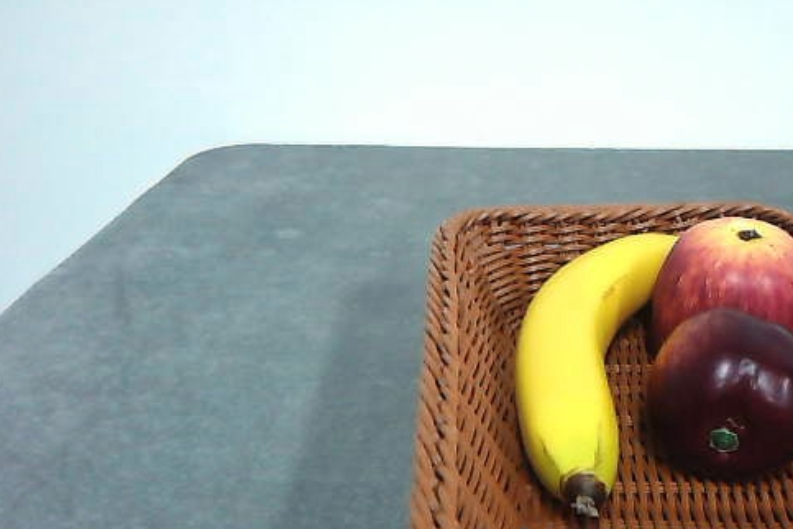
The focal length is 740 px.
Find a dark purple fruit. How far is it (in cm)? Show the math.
Location: (731, 391)
Endpoints: (706, 476), (758, 320)
Size in the image = sqrt((758 - 706)^2 + (476 - 320)^2) = 164 px
True size: about 6.2 cm
Distance from the camera = focal length * true size / size in the image = 740 * 6.2 / 164 = 28.0 cm
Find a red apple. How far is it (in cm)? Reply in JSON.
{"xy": [728, 262], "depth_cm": 31.8}
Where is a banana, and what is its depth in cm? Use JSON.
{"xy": [572, 322], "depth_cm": 31.7}
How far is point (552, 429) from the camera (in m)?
0.262
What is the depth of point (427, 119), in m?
0.688
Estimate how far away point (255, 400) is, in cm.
35.6
